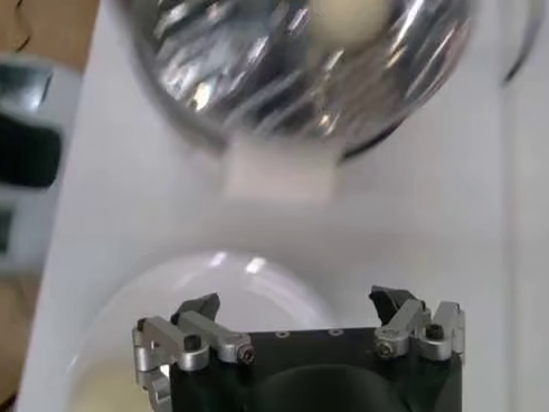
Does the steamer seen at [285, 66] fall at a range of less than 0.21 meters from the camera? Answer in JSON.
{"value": false}
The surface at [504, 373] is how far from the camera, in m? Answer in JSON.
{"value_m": 0.494}
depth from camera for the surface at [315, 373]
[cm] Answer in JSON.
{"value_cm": 13.6}
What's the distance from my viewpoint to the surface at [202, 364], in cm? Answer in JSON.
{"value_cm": 14.2}
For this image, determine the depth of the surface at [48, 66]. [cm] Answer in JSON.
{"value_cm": 101.4}
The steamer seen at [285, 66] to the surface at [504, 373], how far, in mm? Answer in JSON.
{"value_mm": 494}
